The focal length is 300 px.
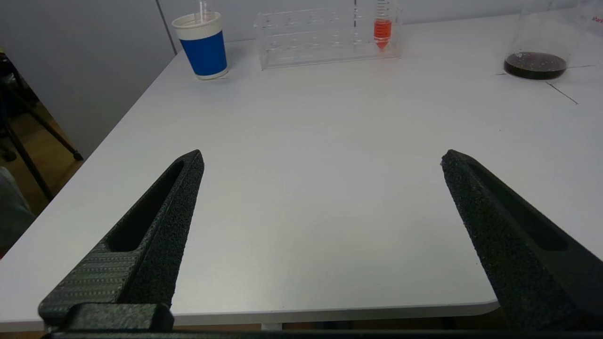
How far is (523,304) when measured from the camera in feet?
0.240

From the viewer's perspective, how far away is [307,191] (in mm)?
297

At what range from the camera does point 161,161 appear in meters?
0.361

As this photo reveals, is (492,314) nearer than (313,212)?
Yes

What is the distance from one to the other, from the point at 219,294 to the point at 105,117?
2.702 ft

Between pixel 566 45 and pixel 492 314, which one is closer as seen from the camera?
pixel 492 314

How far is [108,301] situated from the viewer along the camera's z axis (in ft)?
0.204

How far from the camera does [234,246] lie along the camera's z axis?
256 millimetres

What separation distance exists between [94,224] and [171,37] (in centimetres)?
53.3

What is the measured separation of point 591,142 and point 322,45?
39.1 cm

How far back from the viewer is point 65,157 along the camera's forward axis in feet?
6.116

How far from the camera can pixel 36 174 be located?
1358 mm

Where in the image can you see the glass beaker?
[536, 52]

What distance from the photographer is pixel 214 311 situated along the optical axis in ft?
0.705

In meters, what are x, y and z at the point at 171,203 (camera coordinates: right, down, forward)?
(-0.038, 0.011, 0.091)

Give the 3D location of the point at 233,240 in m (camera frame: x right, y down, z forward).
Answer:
(-0.056, 0.063, 0.261)

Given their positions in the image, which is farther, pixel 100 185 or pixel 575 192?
pixel 100 185

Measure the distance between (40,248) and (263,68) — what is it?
1.322 feet
